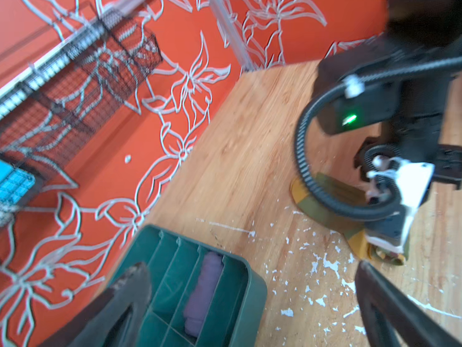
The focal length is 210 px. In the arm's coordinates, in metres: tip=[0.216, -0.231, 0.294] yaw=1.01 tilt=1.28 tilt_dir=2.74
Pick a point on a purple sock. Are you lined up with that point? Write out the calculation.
Purple sock: at (204, 296)
Where the gripper would land if lowered straight down: (349, 336)
Offset right in the image ≈ -0.194 m
Offset up in the image ≈ 0.052 m
Image right, in the arm's axes = (cos(yaw), sin(yaw)) = (cos(1.01), sin(1.01)) = (0.532, 0.847)
Image up, in the arm's axes = (-sin(yaw), cos(yaw)) = (-0.847, 0.532)
Move = offset right × image right + offset up × image up = -0.194 × (0.532, 0.847) + 0.052 × (-0.847, 0.532) = (-0.147, -0.137) m
Target = tip + move = (0.216, -0.231) + (-0.147, -0.137) = (0.069, -0.368) m
Distance to move = √((-0.147)² + (-0.137)²) = 0.201 m
Lined up (within 0.02 m)? 0.201 ≥ 0.02, so no
